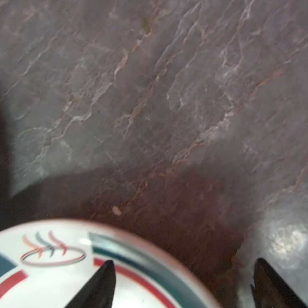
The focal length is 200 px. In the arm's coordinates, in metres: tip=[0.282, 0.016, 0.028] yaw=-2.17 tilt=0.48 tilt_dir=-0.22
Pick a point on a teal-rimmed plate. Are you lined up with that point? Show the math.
Teal-rimmed plate: pixel (52, 295)
Where the gripper would land: (186, 254)
Error right in the image ~ -0.074 m
Error up in the image ~ -0.024 m
Image right, in the arm's axes = (cos(yaw), sin(yaw)) = (cos(-2.17), sin(-2.17)) = (-0.564, -0.826)
Image up, in the arm's axes = (-sin(yaw), cos(yaw)) = (0.826, -0.564)
Move = error right * image right + error up * image up = -0.074 * (-0.564, -0.826) + (-0.024) * (0.826, -0.564) = (0.022, 0.075) m
New position = tip + move = (0.282, 0.016) + (0.022, 0.075) = (0.304, 0.091) m
Distance to move = sqrt(0.022**2 + 0.075**2) = 0.078 m
Lined up (within 0.02 m)? 0.078 >= 0.02, so no
